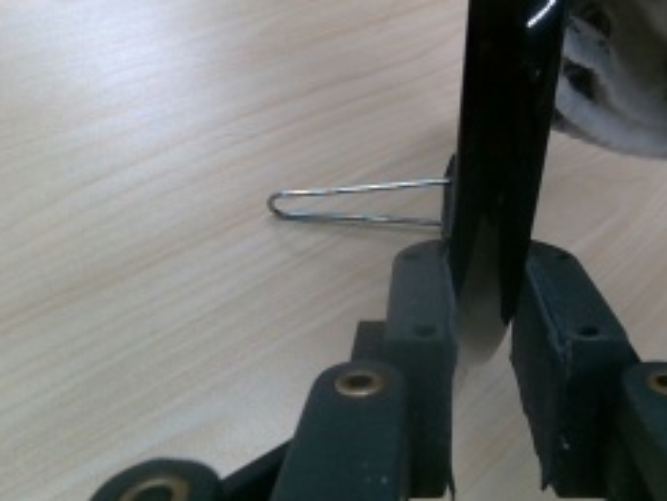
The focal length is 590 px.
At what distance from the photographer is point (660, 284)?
0.24 metres

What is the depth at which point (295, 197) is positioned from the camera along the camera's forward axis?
0.828 feet

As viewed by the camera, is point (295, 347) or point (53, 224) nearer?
point (295, 347)

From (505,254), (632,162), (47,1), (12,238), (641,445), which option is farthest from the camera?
(47,1)

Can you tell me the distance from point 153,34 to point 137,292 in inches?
6.00

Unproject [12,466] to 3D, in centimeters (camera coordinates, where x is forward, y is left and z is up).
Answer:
(18.1, 8.9, -6.1)

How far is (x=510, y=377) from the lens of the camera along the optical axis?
0.21 metres

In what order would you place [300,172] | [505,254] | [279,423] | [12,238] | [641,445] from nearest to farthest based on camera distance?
1. [641,445]
2. [505,254]
3. [279,423]
4. [12,238]
5. [300,172]

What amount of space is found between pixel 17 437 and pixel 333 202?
0.444ft

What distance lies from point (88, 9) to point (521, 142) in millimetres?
297

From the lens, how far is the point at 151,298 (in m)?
0.22

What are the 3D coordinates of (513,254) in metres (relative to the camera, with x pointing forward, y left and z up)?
(0.086, -0.027, -0.001)

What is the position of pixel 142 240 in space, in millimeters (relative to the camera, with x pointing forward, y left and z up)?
(232, 69, 3)

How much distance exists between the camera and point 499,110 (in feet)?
0.24

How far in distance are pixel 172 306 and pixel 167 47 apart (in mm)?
149

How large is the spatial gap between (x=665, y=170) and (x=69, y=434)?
0.29 m

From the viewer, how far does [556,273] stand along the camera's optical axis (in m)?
0.09

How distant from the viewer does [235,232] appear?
238mm

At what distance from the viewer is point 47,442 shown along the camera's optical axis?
0.609ft

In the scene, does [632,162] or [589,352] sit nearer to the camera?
[589,352]

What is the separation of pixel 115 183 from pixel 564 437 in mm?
214

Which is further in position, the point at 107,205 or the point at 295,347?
the point at 107,205

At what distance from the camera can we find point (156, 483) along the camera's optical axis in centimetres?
6.2
